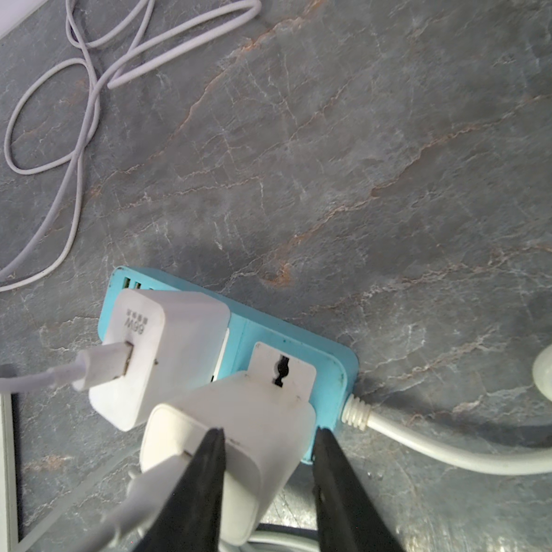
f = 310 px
Is the tool tip closer to the white adapter block near (265, 415) or the turquoise plastic power strip? Looks like the white adapter block.
